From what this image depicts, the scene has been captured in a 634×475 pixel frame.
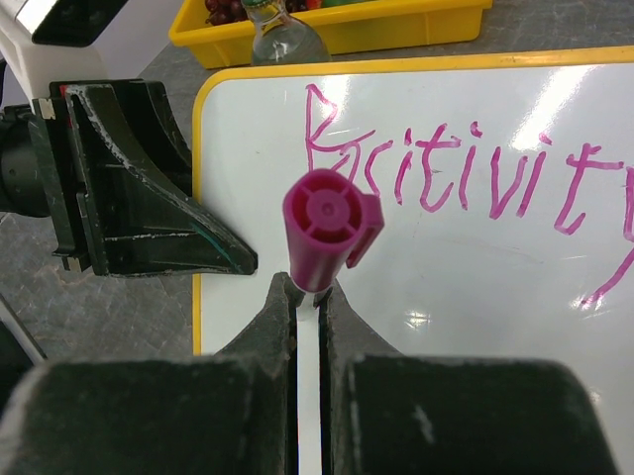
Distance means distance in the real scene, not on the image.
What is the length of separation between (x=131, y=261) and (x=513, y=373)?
22.4 centimetres

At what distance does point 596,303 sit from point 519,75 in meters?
0.098

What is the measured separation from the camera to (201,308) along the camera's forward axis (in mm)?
243

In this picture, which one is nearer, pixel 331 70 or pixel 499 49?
pixel 331 70

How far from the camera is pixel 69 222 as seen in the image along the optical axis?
0.655 ft

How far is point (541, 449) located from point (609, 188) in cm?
15.5

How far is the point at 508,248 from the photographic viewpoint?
16.6cm

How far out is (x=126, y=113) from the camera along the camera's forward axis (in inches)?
8.70

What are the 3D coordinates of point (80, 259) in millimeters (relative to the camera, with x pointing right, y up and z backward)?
(-125, -12, -205)

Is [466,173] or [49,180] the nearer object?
[466,173]

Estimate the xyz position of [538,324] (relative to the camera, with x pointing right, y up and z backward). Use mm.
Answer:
(96, -37, -165)

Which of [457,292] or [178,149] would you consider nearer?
[457,292]

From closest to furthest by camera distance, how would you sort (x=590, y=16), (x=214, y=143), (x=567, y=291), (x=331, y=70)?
1. (x=567, y=291)
2. (x=331, y=70)
3. (x=214, y=143)
4. (x=590, y=16)

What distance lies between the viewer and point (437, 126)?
0.172 meters

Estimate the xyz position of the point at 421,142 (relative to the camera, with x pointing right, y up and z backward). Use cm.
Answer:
(4.8, 4.3, -17.6)

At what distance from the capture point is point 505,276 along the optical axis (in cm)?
16.8

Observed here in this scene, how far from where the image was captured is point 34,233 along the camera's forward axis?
480 millimetres

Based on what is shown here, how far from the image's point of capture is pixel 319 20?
0.400 meters

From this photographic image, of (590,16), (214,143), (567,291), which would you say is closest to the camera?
(567,291)

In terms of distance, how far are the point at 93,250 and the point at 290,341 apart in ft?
0.542

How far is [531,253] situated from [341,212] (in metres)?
0.134

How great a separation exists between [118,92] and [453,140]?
0.586 ft

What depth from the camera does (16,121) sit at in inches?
8.19
